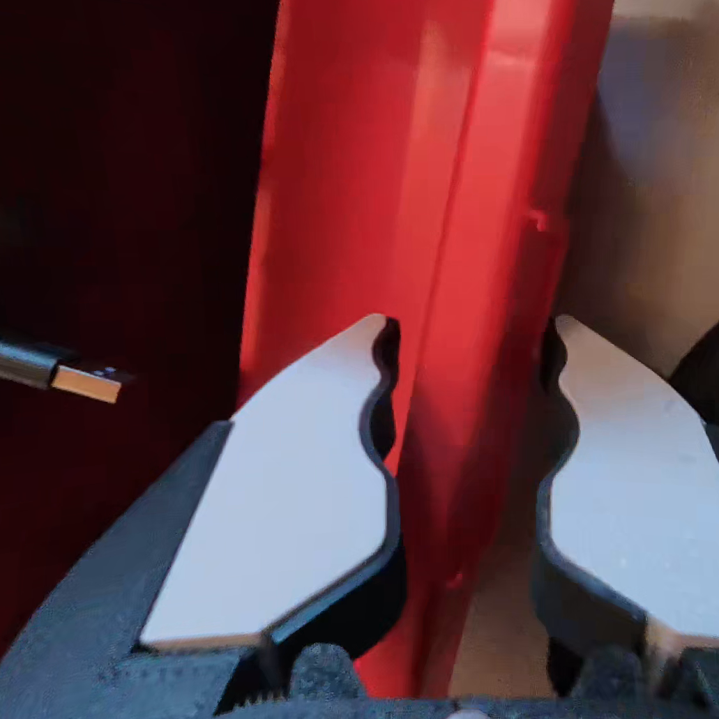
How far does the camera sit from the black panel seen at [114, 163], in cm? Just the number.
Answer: 14.9
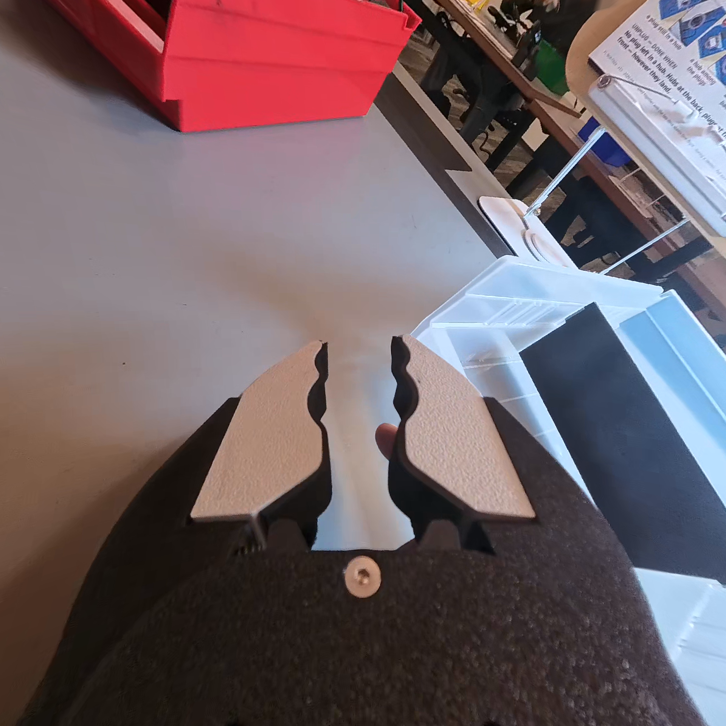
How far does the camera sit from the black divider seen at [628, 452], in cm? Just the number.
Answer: 22.6
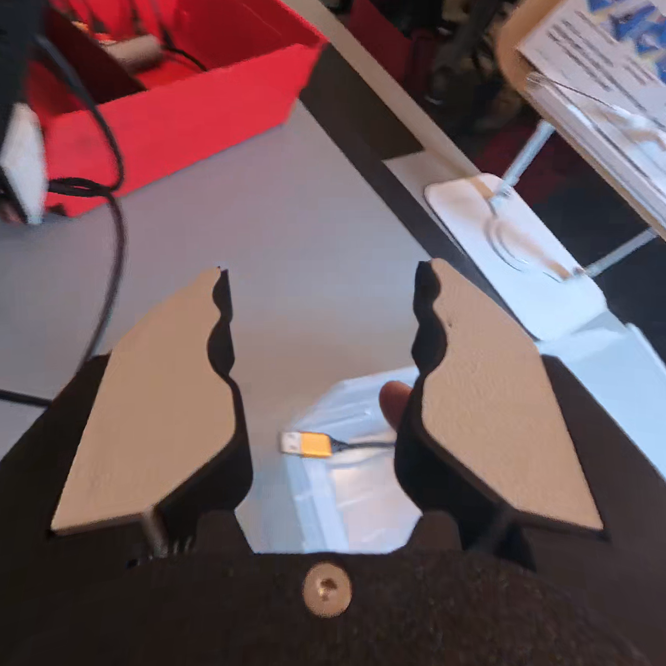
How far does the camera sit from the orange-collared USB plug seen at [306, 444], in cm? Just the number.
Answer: 25.1
